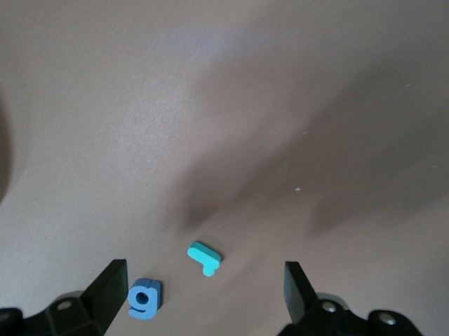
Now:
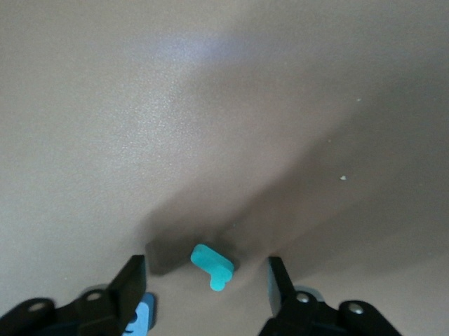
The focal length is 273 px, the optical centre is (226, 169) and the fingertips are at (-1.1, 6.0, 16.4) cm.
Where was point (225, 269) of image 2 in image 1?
[214, 260]
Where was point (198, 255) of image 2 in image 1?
[193, 250]
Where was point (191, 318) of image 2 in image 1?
[190, 298]
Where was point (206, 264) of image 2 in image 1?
[199, 256]
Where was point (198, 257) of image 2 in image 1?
[193, 252]
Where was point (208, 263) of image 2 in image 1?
[201, 256]
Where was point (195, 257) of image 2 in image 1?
[191, 252]
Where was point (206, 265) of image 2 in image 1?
[199, 258]
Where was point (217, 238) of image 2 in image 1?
[207, 236]
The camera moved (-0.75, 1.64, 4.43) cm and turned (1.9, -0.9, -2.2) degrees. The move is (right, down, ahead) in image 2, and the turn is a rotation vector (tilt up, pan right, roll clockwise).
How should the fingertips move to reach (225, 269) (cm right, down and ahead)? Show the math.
In image 1: (214, 260)
Lens distortion: small
Corrected for the turn = (214, 260) rotated by (-1.9, 0.9, 2.2) degrees = (214, 270)
Parallax in x = 214 − 225 = -11 px
Pixels from centre = 214 − 226 = -12 px
Depth = (focal length × move right − pixels from centre × move ahead) / parallax = (273 × (-0.75) − (-12) × 4.43) / (-11) = (-204.75 − (-53.16)) / (-11) = -151.59 / (-11) = 13.8 cm
Right of the camera = (x − centre x) × depth / focal length = (225 − 226) × 13.8 / 273 = -0.1 cm
Down from the camera = (y − centre y) × depth / focal length = (269 − 169) × 13.8 / 273 = 5.1 cm
From the fingertips = (right, down, depth) − fingertips = (-0.1, 5.1, 13.8) − (-1.1, 6.0, 16.4) = (1.0, -0.9, -2.6) cm
Is that point where the fingertips would close? maybe
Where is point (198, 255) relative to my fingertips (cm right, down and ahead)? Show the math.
In image 1: (193, 250)
Lens distortion: small
Corrected for the turn = (193, 250) rotated by (-1.9, 0.9, 2.2) degrees = (194, 259)
Parallax in x = 194 − 198 = -4 px, too small to triangulate
Depth by eye ≈ 14.5 cm
Right of the camera = (x − centre x) × depth / focal length = (198 − 226) × 14.5 / 273 = -1.5 cm
Down from the camera = (y − centre y) × depth / focal length = (255 − 169) × 14.5 / 273 = 4.6 cm
From the fingertips = (right, down, depth) − fingertips = (-1.5, 4.6, 14.5) − (-1.1, 6.0, 16.4) = (-0.4, -1.4, -1.9) cm
Is that point where the fingertips would close? maybe
